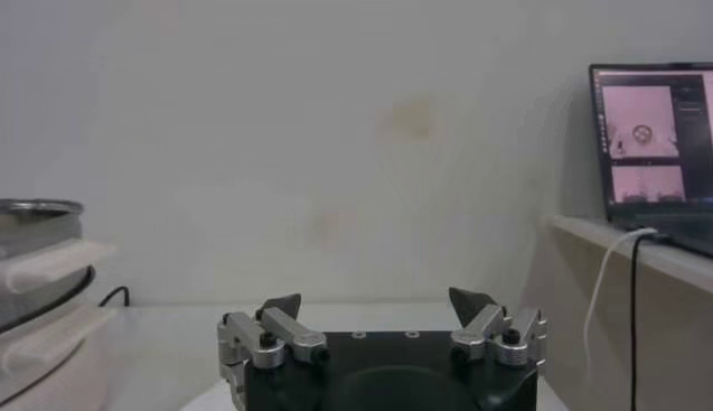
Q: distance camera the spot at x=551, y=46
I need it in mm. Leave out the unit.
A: 597
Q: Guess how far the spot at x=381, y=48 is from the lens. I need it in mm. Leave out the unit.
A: 586
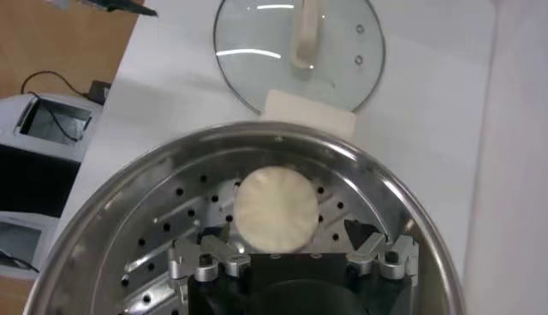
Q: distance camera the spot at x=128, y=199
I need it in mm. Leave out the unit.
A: 241
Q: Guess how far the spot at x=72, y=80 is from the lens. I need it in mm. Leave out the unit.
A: 1136
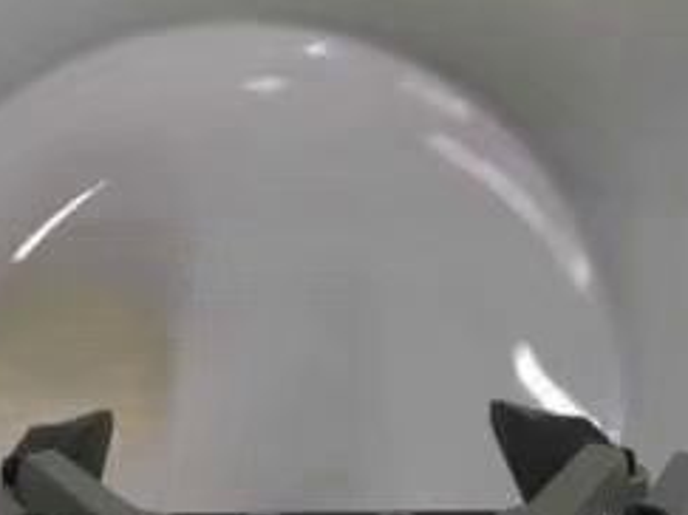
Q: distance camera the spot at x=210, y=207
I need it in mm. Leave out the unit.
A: 378
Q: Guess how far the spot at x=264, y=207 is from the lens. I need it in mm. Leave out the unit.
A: 382
